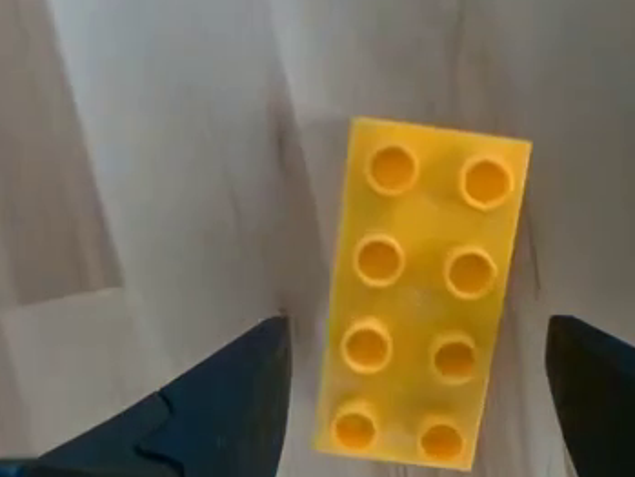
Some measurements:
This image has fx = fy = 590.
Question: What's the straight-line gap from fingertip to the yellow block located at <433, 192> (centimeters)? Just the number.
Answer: 3

